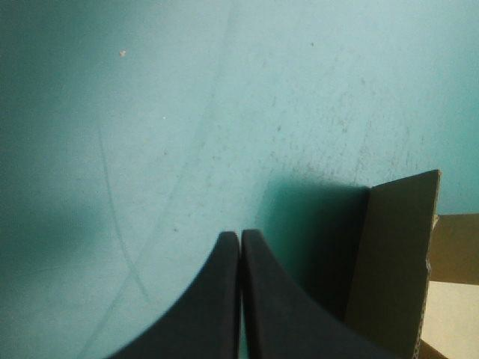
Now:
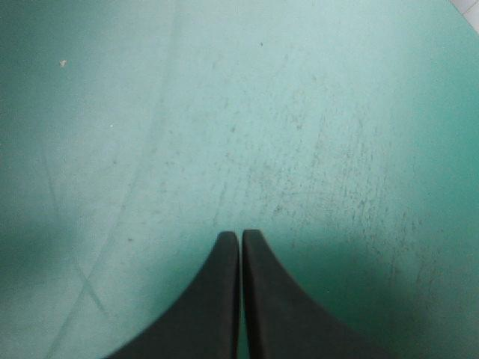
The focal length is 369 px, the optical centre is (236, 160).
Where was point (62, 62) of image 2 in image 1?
[122, 52]
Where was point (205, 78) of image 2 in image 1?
[255, 76]
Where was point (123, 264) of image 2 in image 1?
[167, 253]
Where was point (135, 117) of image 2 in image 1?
[186, 110]
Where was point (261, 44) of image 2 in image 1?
[311, 44]
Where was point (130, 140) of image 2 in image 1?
[181, 132]
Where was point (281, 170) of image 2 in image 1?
[323, 173]
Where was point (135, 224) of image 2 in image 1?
[180, 214]
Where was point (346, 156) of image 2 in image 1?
[391, 163]
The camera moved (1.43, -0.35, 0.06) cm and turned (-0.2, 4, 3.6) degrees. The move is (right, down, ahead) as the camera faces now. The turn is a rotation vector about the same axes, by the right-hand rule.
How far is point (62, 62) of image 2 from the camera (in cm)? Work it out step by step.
In image 1: (122, 52)
Lens distortion: small
With the camera's turn undone = (122, 52) rotated by (0.2, -4, -3.6) degrees = (86, 56)
Parallax in x = 86 - 62 = 24 px
Pixels from centre = 86 - 236 = -150 px
Depth = (focal length * move right - pixels from centre * move ahead) / parallax = (369 * 1.43 - (-150) * 0.06) / 24 = (527.67 - (-9)) / 24 = 536.67 / 24 = 22.4 cm
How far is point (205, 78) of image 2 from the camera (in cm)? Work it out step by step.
In image 1: (255, 76)
Lens distortion: small
With the camera's turn undone = (255, 76) rotated by (0.2, -4, -3.6) degrees = (224, 74)
Parallax in x = 224 - 205 = 19 px
Pixels from centre = 224 - 236 = -12 px
Depth = (focal length * move right - pixels from centre * move ahead) / parallax = (369 * 1.43 - (-12) * 0.06) / 19 = (527.67 - (-0.72)) / 19 = 528.39 / 19 = 27.8 cm
